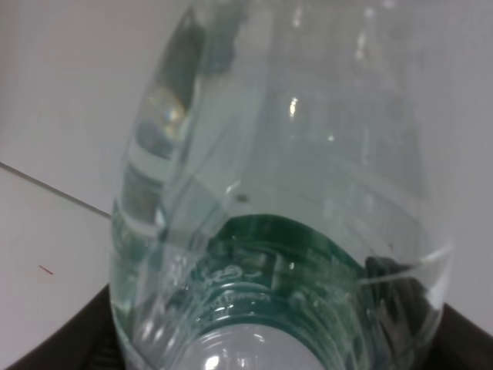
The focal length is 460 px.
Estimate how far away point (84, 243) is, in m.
0.33
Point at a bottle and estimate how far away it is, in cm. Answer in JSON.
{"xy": [267, 175], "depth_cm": 28.3}
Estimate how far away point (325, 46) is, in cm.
24.1
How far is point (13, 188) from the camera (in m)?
0.32
